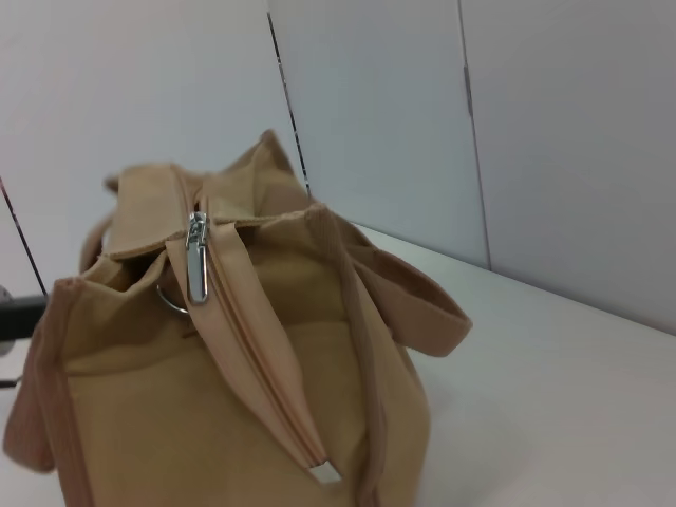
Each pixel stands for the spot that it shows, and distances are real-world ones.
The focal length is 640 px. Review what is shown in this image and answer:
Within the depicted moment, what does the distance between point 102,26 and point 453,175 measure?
18.01 inches

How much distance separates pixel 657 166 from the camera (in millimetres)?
507

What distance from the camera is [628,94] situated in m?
0.501

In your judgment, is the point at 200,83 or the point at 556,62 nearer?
the point at 556,62

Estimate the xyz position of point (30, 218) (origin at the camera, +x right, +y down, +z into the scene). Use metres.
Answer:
(-0.386, -0.045, 0.791)

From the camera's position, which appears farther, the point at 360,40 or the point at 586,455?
the point at 360,40

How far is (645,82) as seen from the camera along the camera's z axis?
1.593 ft

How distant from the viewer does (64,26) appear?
757mm

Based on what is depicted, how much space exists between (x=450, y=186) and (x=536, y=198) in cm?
12.7

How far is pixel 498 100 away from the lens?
0.613m

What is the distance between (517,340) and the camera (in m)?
0.573

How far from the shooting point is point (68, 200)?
80.8 centimetres

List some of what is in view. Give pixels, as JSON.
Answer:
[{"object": "handle", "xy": [407, 297]}]

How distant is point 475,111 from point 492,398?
0.293 meters

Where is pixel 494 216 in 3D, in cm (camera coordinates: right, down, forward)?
(16.0, -4.2, 68.5)

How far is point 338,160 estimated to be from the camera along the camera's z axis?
893 millimetres

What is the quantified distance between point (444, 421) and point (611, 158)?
25.8cm

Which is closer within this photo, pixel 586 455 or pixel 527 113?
pixel 586 455
